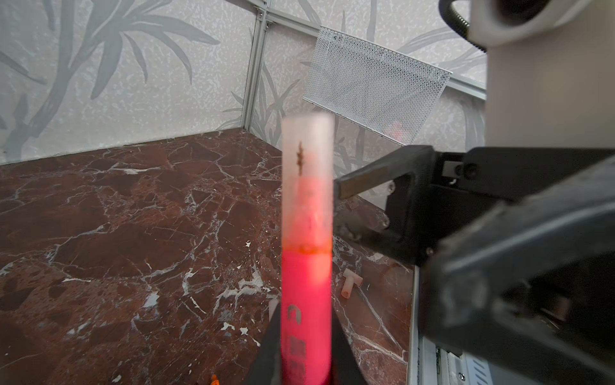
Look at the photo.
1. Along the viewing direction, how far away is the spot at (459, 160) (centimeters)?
Its depth is about 12.8 centimeters.
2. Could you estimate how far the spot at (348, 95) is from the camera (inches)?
Depth: 26.4 inches.
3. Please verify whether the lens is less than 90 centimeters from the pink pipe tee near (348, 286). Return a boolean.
True
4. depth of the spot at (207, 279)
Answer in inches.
I'd say 12.7 inches.
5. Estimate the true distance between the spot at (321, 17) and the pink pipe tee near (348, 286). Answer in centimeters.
Around 71.2 centimeters.
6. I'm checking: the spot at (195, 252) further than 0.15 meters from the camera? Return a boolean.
True
